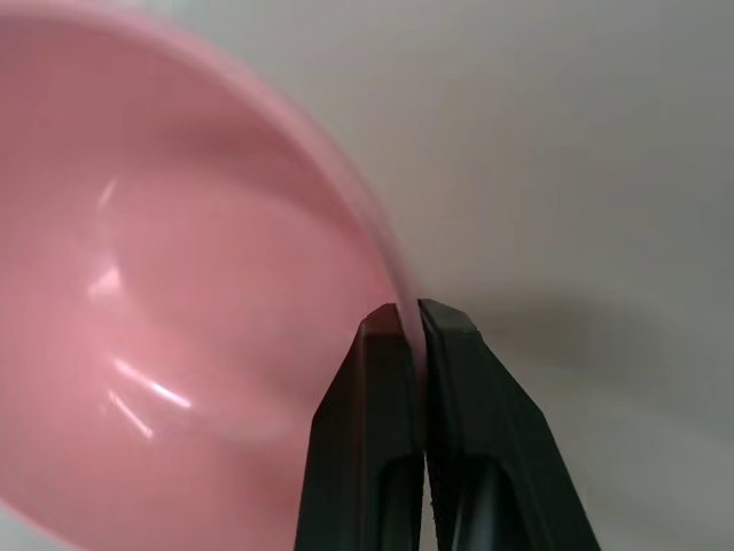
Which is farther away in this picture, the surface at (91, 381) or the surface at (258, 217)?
The surface at (91, 381) lies farther out.

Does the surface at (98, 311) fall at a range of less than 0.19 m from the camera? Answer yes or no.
Yes

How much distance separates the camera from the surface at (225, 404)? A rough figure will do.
Close to 0.13 m.

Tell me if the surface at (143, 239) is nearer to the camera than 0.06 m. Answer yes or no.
No

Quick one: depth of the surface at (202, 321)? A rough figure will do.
Approximately 0.13 m.

